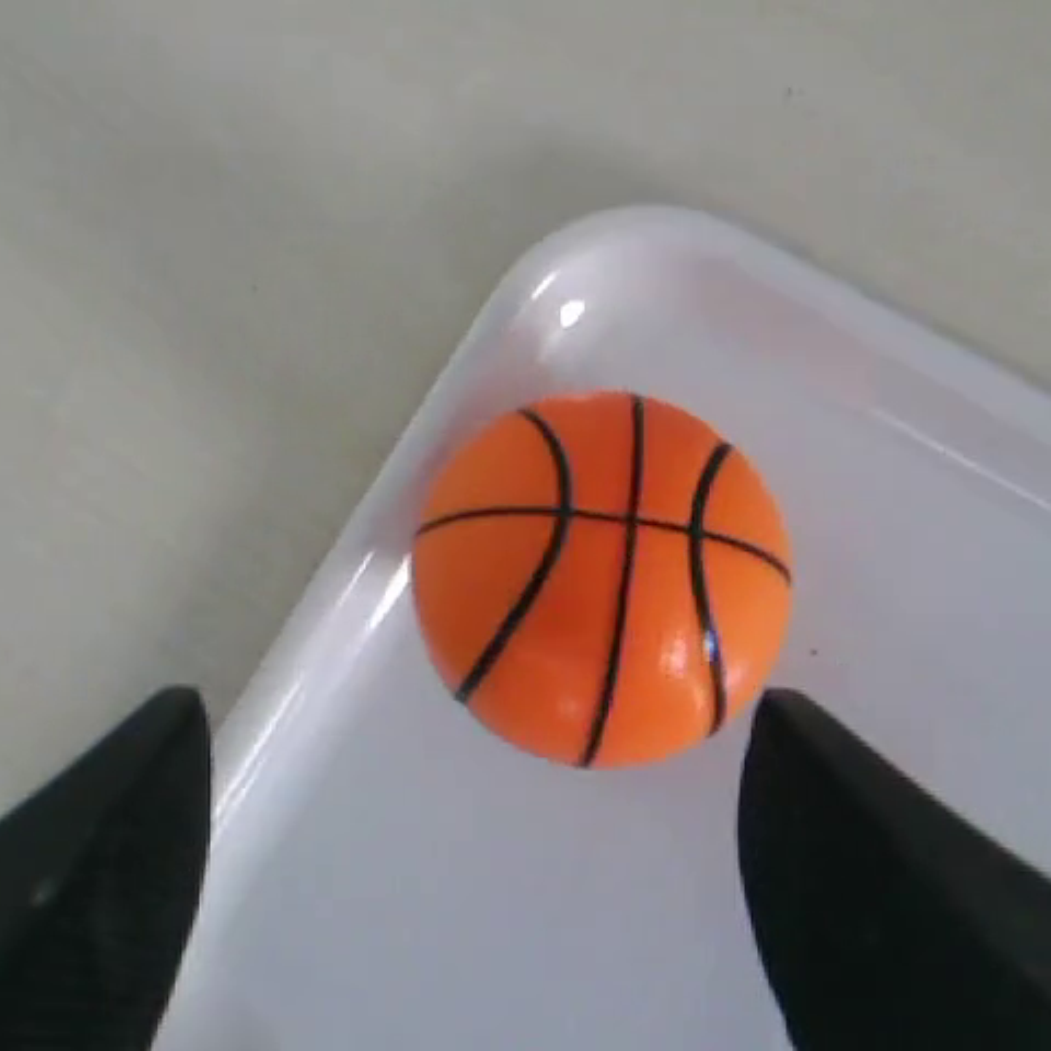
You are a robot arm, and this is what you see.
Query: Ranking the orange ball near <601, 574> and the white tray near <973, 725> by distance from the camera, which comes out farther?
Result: The white tray.
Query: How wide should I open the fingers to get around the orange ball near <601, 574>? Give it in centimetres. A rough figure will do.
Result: About 6 cm.
